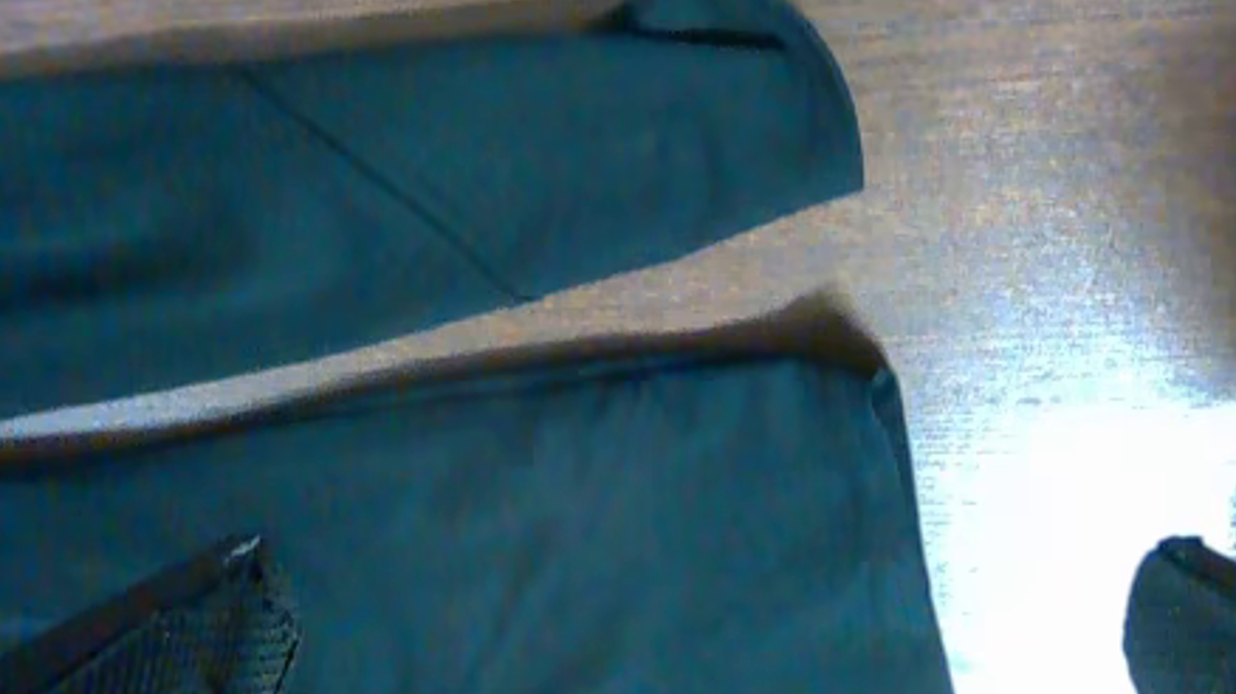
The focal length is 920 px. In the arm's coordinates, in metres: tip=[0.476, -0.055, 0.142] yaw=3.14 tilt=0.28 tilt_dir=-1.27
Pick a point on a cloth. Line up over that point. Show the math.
Cloth: at (114, 232)
Spot straight below the gripper: (756, 295)
Offset right in the image: about -0.176 m
Offset up in the image: about 0.015 m
Image right, in the arm's axes = (cos(yaw), sin(yaw)) = (cos(3.14), sin(3.14)) = (-1.000, 0.002)
Image up, in the arm's axes = (-sin(yaw), cos(yaw)) = (-0.002, -1.000)
Move = offset right * image right + offset up * image up = -0.176 * (-1.000, 0.002) + 0.015 * (-0.002, -1.000) = (0.176, -0.015) m
Goal = tip + move = (0.476, -0.055) + (0.176, -0.015) = (0.652, -0.070) m
Distance to move = sqrt(0.176^2 + (-0.015)^2) = 0.177 m
Lined up to begin with (within 0.02 m)? 0.177 >= 0.02, so no
